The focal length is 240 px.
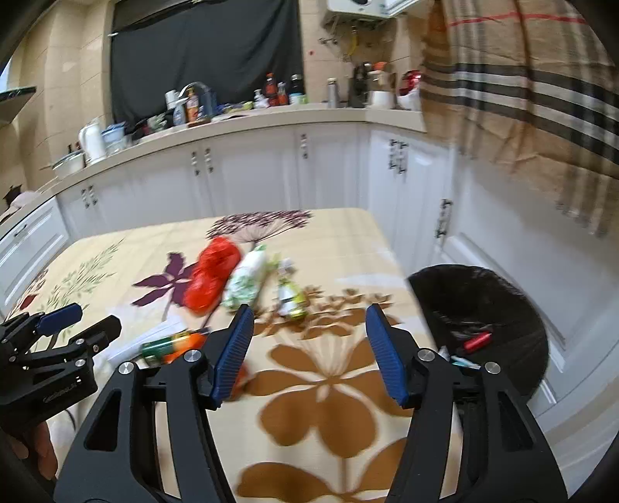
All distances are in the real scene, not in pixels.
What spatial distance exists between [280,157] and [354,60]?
3.100 feet

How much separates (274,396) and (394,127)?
2.973ft

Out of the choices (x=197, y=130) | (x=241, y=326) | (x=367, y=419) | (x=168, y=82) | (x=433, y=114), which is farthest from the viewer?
(x=168, y=82)

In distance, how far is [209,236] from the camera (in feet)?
1.160

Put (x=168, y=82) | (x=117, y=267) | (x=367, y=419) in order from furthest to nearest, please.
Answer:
(x=168, y=82) > (x=117, y=267) > (x=367, y=419)

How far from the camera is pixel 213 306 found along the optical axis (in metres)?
0.226

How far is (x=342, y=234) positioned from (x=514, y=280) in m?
0.391

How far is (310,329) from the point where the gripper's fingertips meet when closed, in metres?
0.078

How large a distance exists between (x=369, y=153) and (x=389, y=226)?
37.1 cm

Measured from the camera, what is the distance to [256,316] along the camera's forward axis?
215 millimetres

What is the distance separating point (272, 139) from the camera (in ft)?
3.206

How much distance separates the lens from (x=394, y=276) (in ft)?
0.809

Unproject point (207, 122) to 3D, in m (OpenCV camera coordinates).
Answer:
(-0.497, -0.607, 0.950)

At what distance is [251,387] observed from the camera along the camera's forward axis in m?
0.154

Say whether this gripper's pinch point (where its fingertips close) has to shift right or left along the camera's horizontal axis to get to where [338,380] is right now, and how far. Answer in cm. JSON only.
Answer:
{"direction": "right", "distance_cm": 1.9}

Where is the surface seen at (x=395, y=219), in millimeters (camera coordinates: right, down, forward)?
(343, -120, 922)

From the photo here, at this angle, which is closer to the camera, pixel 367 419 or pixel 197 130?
pixel 367 419

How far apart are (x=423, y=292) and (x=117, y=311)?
456 millimetres

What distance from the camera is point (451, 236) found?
0.581m

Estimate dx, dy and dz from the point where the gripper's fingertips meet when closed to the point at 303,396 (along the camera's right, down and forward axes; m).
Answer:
(-0.006, 0.069, 0.018)

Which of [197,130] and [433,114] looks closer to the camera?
[433,114]

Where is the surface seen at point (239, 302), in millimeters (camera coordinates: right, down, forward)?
(-65, 48, 207)

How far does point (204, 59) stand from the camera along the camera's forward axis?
3.675ft

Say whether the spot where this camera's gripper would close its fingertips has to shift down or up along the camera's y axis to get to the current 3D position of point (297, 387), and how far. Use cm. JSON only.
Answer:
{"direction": "down", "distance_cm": 6.4}

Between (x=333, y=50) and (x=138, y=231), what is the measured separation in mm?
1568

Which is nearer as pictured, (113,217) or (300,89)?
(113,217)

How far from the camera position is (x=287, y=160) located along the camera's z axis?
1.043 metres
